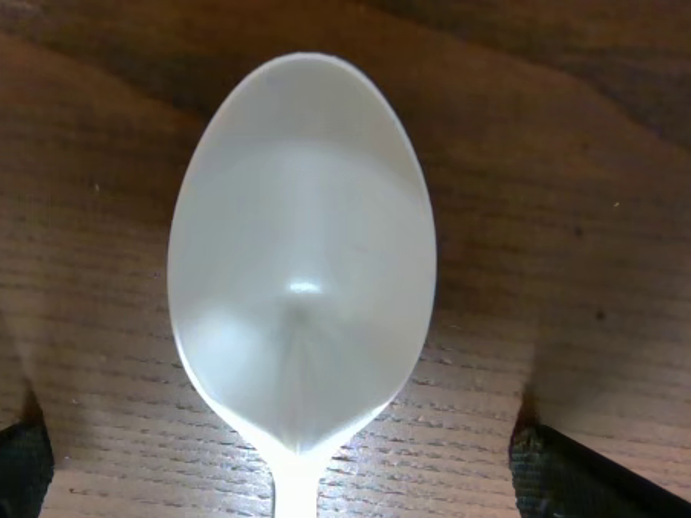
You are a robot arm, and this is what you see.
[INFO] left-right and up-down from the gripper's centerline to the white handle at (295, 488): right: 0.5 centimetres, then down: 0.8 centimetres
[INFO] Image vertical correction to aim the gripper at the white utensil at (303, 246): up
[INFO] sideways alignment to the white utensil at (303, 246): right: 0.5 centimetres
